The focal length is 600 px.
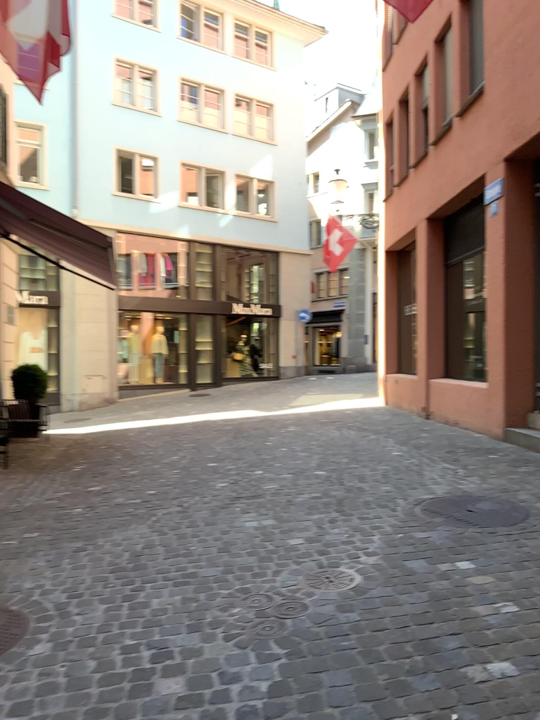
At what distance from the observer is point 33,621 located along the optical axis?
8.87 ft

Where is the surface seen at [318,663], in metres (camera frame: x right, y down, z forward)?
(0.17, 1.13, 2.22)

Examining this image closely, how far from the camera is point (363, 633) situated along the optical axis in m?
2.43

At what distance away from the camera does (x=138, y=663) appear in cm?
230

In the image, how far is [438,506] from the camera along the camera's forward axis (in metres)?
4.12

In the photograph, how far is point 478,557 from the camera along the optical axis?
10.4 feet

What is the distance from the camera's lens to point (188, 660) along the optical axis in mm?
2303

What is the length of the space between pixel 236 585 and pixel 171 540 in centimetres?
86

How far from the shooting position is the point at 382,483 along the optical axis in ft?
15.7

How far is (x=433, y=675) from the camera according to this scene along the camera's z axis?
2.12 m

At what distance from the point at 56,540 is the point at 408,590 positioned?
2.29 m

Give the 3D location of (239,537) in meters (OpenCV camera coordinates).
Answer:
(-0.20, 1.10, 3.70)

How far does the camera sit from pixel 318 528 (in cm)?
378

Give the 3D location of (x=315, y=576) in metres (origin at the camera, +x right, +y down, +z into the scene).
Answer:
(0.22, 1.10, 3.03)
